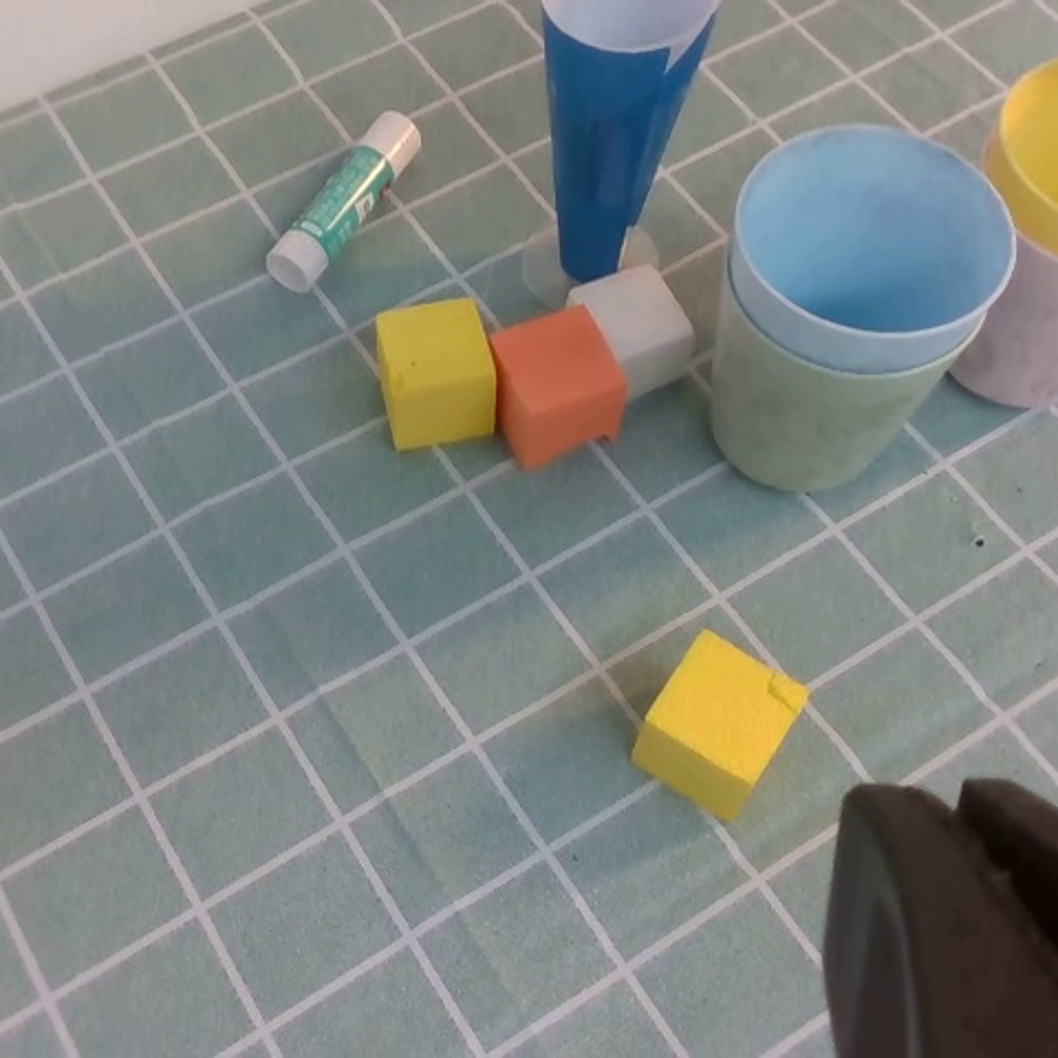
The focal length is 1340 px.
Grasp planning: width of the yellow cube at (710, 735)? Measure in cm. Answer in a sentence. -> The yellow cube at (710, 735) is approximately 3.4 centimetres in width.
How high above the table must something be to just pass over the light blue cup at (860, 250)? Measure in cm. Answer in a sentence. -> Measured up from the table, the highest point of the light blue cup at (860, 250) is at 10.7 centimetres.
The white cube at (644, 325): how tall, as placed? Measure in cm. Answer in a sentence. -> The white cube at (644, 325) stands 3.1 centimetres high.
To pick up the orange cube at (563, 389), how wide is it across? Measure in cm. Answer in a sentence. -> A grasp on the orange cube at (563, 389) requires a jaw opening of about 4.1 centimetres.
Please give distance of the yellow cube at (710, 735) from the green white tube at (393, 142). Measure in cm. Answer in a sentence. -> Measured point to point, the yellow cube at (710, 735) and the green white tube at (393, 142) are 26.4 centimetres apart.
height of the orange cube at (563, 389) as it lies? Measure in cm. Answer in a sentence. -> As it sits, the orange cube at (563, 389) is 3.8 centimetres tall.
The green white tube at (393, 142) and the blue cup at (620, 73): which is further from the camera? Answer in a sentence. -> In this photo, of the green white tube at (393, 142) and the blue cup at (620, 73), the more distant one is the green white tube.
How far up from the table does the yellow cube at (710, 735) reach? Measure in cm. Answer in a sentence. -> As it sits, the yellow cube at (710, 735) is 3.6 centimetres tall.
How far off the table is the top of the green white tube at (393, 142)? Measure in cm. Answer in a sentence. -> Measured up from the table, the highest point of the green white tube at (393, 142) is at 2.0 centimetres.
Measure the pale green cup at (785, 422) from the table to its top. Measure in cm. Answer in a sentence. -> As it sits, the pale green cup at (785, 422) is 7.9 centimetres tall.
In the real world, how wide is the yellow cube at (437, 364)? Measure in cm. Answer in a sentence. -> The estimated width of the yellow cube at (437, 364) is 3.7 centimetres.
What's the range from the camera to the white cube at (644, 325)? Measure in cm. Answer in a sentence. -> The distance from the camera to the white cube at (644, 325) is 45.5 centimetres.
